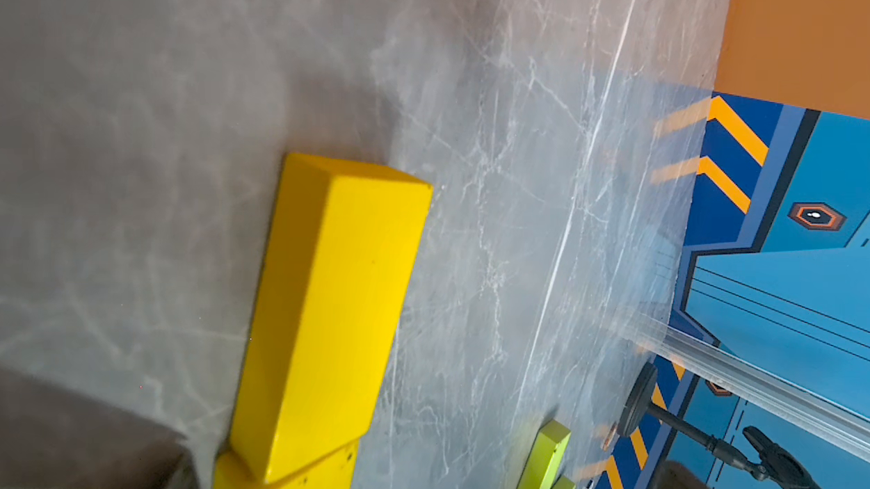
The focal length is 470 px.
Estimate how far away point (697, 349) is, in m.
0.831
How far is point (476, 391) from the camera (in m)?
0.202
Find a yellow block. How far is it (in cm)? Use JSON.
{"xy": [349, 215], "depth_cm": 8.5}
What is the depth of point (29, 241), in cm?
6.1
